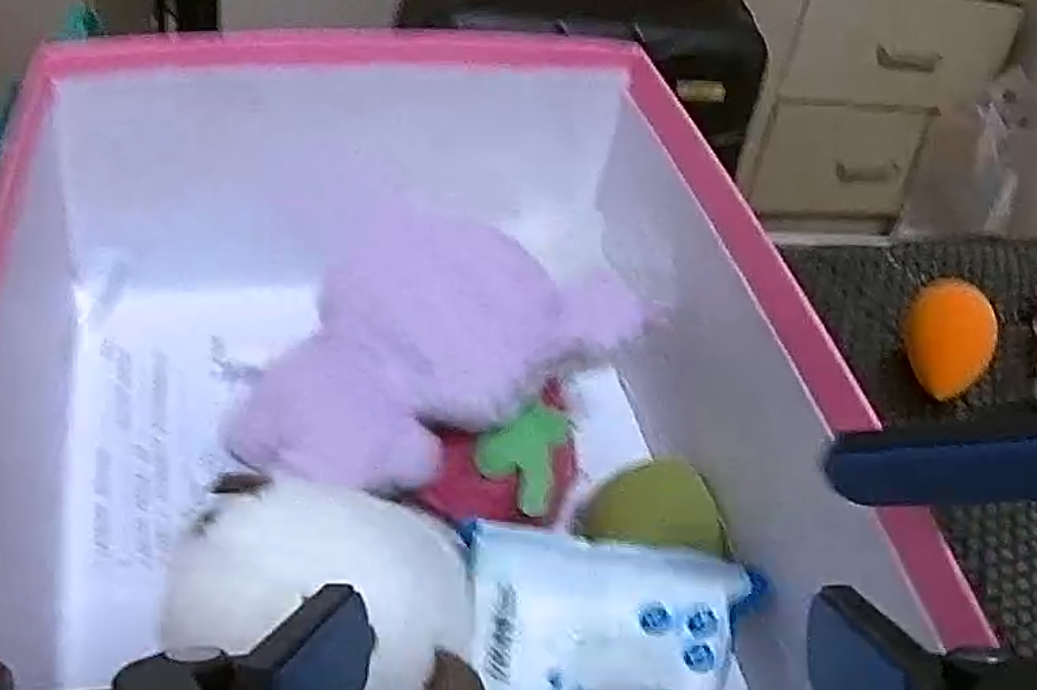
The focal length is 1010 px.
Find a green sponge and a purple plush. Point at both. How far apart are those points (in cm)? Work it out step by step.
Green sponge: at (654, 502), depth ~ 29.6 cm
Purple plush: at (431, 347), depth ~ 28.1 cm
Offset across the image ~ 7.8 cm
Depth offset = 29.6 - 28.1 = 1.5 cm
Total distance = sqrt(offset across the image**2 + depth offset**2) = sqrt(7.8**2 + 1.5**2) = 7.9 cm
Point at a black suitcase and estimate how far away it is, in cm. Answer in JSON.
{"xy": [580, 2], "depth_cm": 92.1}
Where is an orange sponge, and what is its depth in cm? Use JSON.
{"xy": [952, 336], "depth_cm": 40.2}
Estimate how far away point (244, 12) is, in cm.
102.5
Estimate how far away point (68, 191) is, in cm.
31.8
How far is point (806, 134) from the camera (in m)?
1.348
